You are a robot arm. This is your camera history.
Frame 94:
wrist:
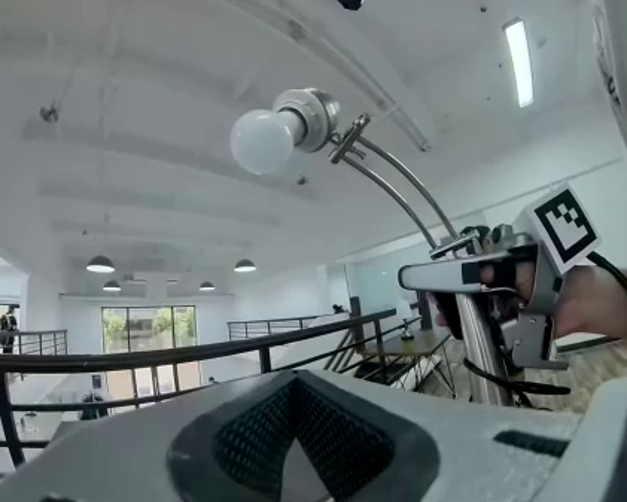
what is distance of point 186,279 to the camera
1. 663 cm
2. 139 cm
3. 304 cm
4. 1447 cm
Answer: 1
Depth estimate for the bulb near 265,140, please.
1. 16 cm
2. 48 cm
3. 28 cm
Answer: 1
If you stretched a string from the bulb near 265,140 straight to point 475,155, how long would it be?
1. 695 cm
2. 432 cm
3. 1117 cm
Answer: 2
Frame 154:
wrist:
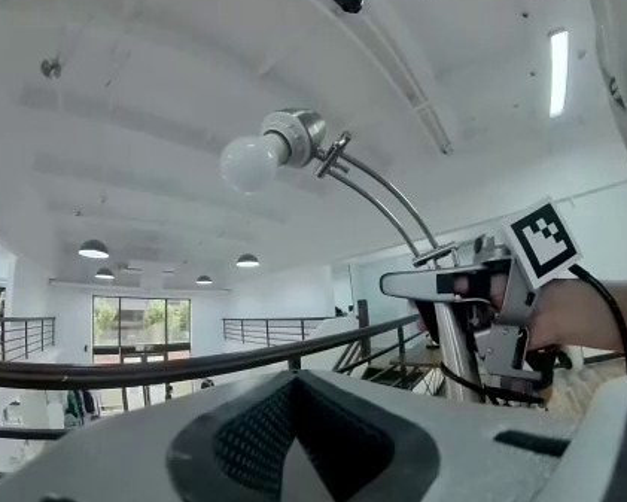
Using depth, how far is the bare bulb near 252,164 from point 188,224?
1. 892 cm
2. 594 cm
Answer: 2
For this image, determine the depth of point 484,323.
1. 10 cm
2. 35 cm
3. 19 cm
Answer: 3
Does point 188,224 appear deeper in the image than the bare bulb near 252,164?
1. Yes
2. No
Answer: 1
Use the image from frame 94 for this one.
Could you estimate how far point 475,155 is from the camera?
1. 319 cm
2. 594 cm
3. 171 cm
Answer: 1
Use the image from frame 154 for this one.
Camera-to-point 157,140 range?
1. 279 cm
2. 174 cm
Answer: 1
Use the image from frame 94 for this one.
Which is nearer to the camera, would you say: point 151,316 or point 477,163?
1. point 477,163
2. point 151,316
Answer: 1
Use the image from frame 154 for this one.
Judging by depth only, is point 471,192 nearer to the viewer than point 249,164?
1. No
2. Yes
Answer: 1
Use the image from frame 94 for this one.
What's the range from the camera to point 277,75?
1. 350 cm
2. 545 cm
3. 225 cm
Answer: 3
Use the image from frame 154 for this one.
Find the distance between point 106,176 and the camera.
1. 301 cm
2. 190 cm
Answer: 1
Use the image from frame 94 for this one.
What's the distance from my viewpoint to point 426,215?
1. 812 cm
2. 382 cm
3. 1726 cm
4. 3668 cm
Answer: 2
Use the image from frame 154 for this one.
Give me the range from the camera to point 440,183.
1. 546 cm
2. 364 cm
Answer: 2
